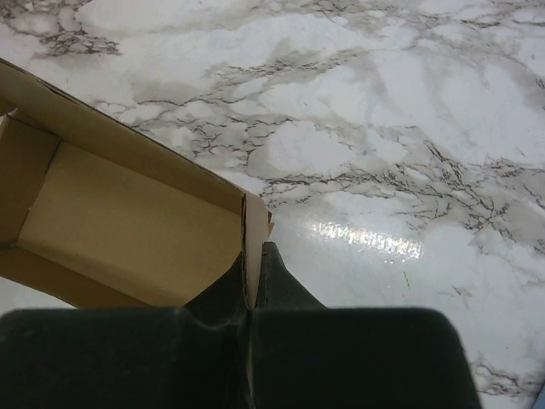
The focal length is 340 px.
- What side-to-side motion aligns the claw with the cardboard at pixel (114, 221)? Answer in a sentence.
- Seen from the wrist camera, the cardboard is offset from the fingertips by 11.4 centimetres to the left.
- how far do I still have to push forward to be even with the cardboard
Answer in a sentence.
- The along-axis distance from the fingertips to the cardboard works out to 7.2 centimetres.
